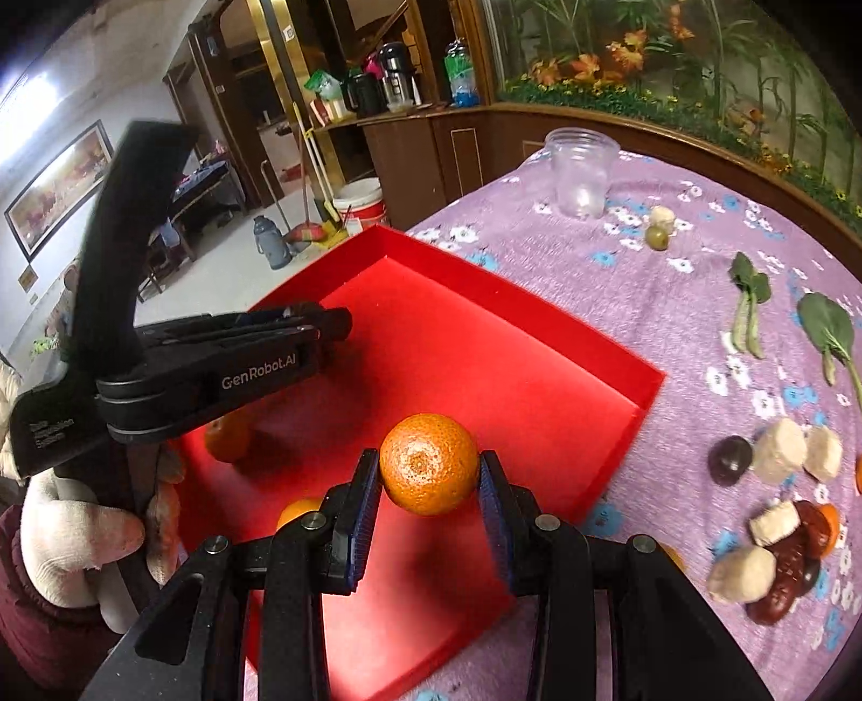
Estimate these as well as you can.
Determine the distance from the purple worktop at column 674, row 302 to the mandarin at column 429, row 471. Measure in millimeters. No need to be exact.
234
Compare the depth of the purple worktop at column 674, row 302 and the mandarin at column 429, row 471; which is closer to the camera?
mandarin
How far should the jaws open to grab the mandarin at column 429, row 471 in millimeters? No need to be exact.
35
